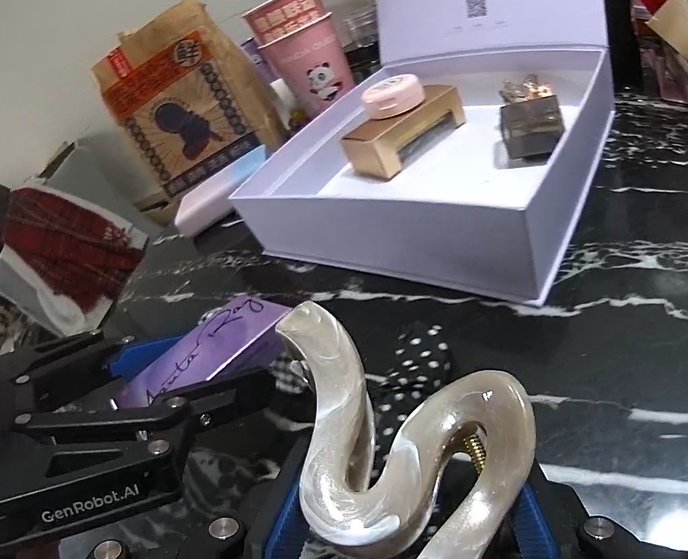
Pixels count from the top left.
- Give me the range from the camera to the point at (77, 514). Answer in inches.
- Approx. 3.4 in
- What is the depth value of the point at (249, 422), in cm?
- Approx. 22.0 cm
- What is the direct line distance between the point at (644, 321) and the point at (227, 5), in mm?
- Approx. 806 mm
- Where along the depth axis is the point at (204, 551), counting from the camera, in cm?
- Approx. 6.4 cm
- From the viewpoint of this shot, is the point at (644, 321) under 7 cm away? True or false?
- False
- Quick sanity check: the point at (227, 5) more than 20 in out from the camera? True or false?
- True
